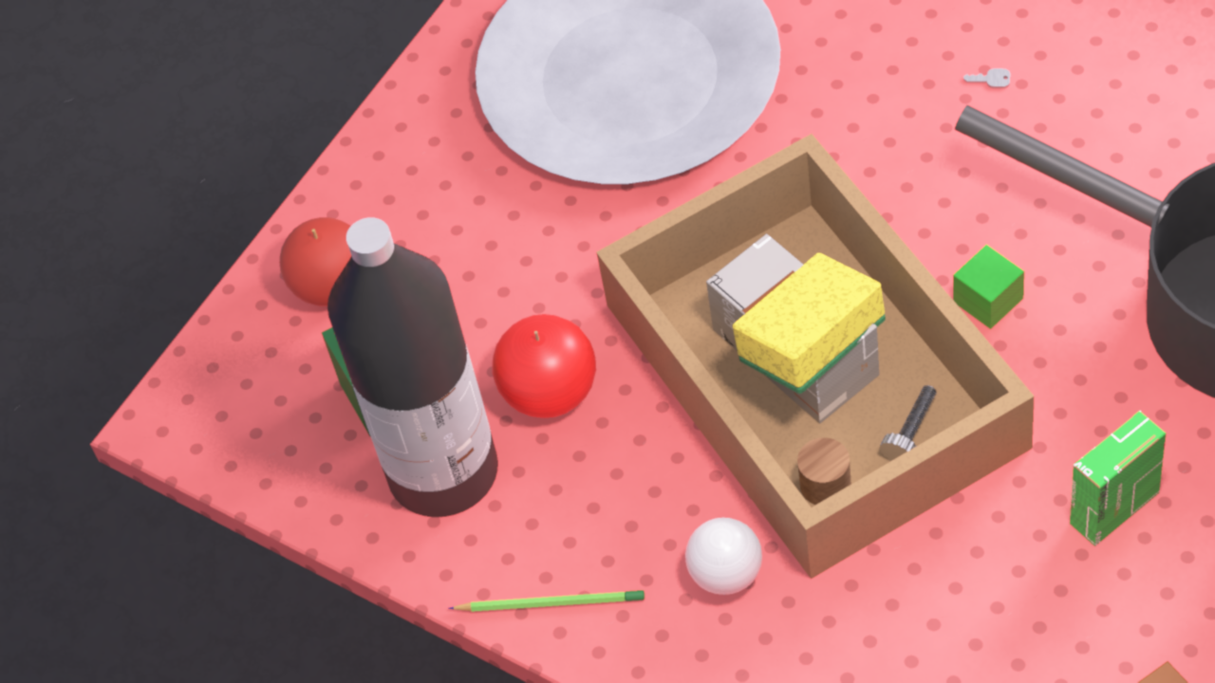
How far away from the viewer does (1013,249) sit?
2141 mm

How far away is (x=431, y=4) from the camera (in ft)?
11.02

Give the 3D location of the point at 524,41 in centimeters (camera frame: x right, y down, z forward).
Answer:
(-7.1, -25.7, 230.3)

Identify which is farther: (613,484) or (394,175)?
(394,175)

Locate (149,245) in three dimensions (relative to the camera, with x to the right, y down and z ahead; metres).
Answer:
(-0.545, -0.115, 3.200)

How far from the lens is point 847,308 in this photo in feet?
6.56

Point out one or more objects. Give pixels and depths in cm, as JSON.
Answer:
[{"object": "plate", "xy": [626, 83], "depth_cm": 227.5}, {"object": "cylinder", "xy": [823, 469], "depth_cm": 200.3}]

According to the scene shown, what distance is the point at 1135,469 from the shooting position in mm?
1939

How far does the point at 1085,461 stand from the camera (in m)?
1.93

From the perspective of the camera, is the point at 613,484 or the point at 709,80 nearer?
the point at 613,484

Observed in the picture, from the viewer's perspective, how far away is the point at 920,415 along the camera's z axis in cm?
204.2

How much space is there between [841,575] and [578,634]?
0.20 metres

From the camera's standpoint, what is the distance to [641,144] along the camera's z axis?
2.24 metres

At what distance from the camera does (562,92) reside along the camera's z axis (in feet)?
7.47

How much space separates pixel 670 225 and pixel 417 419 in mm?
283

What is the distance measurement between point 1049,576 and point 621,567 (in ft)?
1.04

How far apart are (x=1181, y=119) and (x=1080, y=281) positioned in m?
0.18

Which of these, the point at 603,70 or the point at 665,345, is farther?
the point at 603,70
